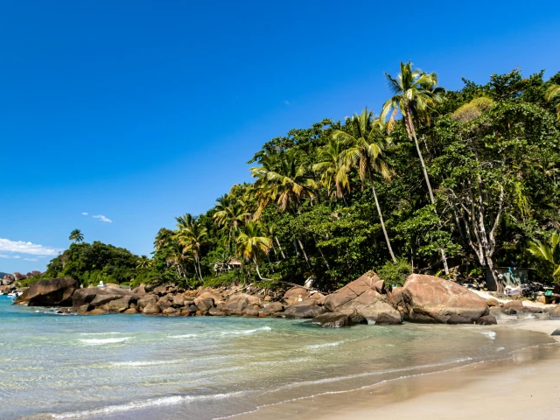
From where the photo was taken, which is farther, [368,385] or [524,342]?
[524,342]

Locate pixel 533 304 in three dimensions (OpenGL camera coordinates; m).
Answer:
(12.92, -4.84, -20.39)

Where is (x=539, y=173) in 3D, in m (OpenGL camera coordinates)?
(15.44, 2.17, -23.74)

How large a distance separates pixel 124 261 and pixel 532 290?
65.9m

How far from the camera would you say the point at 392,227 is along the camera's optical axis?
27.0 meters

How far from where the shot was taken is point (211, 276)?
51.2m

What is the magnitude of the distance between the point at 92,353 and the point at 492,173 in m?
21.4

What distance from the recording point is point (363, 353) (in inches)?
453

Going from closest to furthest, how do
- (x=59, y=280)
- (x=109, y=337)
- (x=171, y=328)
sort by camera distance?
1. (x=109, y=337)
2. (x=171, y=328)
3. (x=59, y=280)

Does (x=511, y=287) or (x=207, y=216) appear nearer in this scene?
(x=511, y=287)

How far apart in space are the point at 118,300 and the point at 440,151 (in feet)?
100

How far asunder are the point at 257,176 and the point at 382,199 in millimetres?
11321

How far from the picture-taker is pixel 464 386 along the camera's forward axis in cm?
717

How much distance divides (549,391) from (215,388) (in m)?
5.76

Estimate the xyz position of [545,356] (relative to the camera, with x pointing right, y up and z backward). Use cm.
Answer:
(636, -351, -959)

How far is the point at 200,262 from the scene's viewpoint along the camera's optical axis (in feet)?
173

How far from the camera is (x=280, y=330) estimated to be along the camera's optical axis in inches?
731

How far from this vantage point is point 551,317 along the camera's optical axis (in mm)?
17835

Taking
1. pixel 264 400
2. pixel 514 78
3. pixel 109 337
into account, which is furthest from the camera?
pixel 514 78

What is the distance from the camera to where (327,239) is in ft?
98.6

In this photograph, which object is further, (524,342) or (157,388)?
(524,342)

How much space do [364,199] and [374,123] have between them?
628 centimetres

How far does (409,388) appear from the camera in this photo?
287 inches
